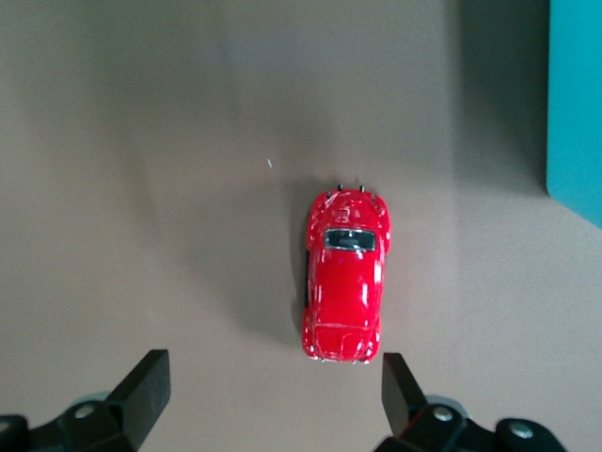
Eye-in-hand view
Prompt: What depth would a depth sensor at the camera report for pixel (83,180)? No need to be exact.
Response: about 22 cm

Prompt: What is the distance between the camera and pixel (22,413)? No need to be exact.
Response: about 28 cm

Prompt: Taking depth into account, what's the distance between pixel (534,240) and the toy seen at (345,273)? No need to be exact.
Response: about 11 cm

